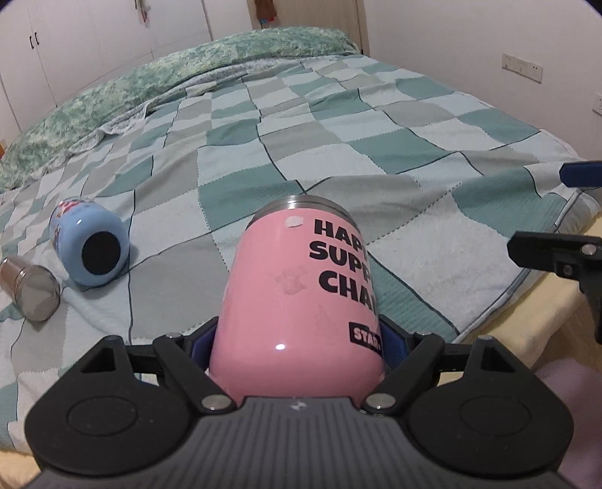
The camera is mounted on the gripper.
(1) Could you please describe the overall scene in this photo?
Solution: The photo shows a bedroom with a bed covered by a patchwork-patterned spread in green, grey and white. A black gripper in the foreground is around a pink cylindrical container with dark lettering, and a couple of other objects lie on the left. White cupboards and a pale wall can be seen in the background.
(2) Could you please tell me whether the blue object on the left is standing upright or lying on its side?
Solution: The blue object is lying on its side.
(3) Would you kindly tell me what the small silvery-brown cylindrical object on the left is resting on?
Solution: The patchwork-patterned bedspread.
(4) Give me the range from the camera to the point at (301, 297). No need to be exact. Say it as you would aloud.
Solution: eleven centimetres
(5) So how far is the spot at pixel (288, 330) from the spot at pixel (408, 216)? No need to be exact. Say it as you would aloud.
Solution: eighteen centimetres
